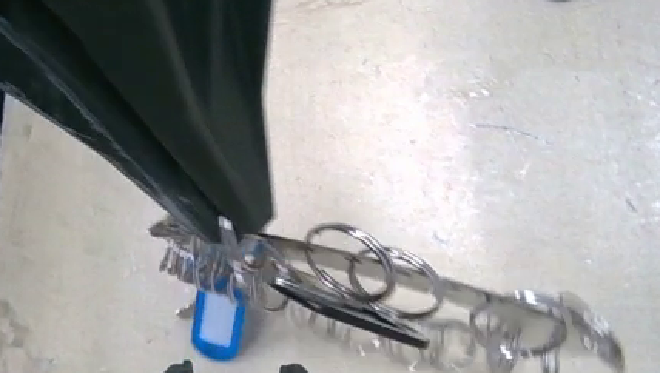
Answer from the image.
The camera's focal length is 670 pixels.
camera range to the point at (255, 213) - 14 cm
the point at (2, 94)/the point at (634, 171) farther from lens - the point at (2, 94)
Distance (the point at (173, 116), the point at (423, 179)) - 21 cm
